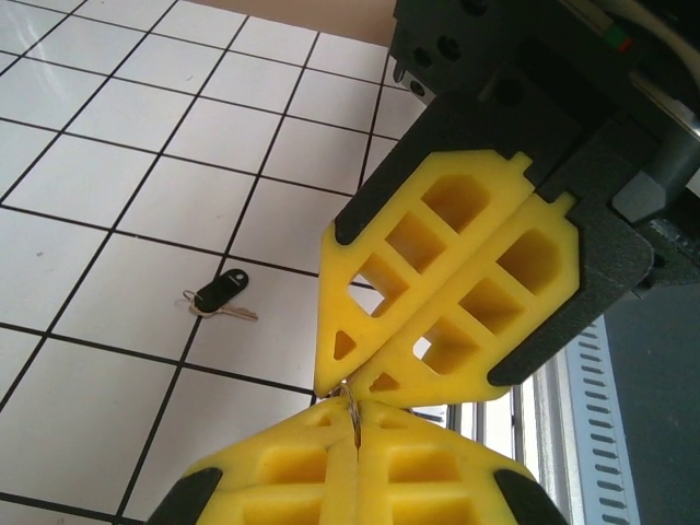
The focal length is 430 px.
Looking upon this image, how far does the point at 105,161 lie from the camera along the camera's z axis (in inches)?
16.17

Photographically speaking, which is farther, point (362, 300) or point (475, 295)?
point (362, 300)

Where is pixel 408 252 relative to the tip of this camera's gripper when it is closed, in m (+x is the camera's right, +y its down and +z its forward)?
(0.012, -0.037, 0.001)

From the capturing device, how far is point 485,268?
0.086 meters

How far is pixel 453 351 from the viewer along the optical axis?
9.5 cm

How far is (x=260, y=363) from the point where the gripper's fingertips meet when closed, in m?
0.241

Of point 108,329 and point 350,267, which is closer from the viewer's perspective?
point 350,267

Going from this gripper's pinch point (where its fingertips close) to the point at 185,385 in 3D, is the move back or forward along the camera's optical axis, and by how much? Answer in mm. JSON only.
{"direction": "forward", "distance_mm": 212}

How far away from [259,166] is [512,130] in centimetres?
37.8

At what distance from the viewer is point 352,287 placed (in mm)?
370

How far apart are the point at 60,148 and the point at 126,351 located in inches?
9.11

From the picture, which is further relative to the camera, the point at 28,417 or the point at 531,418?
the point at 531,418

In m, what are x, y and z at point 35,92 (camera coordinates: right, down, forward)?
(-0.328, -0.181, 0.450)

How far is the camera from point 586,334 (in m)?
0.375

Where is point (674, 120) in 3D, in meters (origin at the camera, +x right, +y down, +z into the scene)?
(0.061, -0.027, 0.080)

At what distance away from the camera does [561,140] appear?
8.3cm

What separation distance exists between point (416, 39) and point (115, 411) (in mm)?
296

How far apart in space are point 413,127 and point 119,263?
1.099 ft

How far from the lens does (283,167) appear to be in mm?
438

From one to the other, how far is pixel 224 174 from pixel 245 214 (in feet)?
0.182

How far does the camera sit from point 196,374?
311mm

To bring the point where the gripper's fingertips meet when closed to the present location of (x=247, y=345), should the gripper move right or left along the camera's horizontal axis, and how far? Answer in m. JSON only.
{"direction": "left", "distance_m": 0.077}

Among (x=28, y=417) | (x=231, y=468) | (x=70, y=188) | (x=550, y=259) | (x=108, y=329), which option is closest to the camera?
(x=231, y=468)

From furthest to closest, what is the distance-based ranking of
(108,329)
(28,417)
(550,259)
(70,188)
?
(70,188)
(108,329)
(28,417)
(550,259)

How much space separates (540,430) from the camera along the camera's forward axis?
1.055 feet

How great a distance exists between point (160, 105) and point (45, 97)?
0.115 metres

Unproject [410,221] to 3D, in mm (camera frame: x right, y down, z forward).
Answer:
(13, -9, 88)
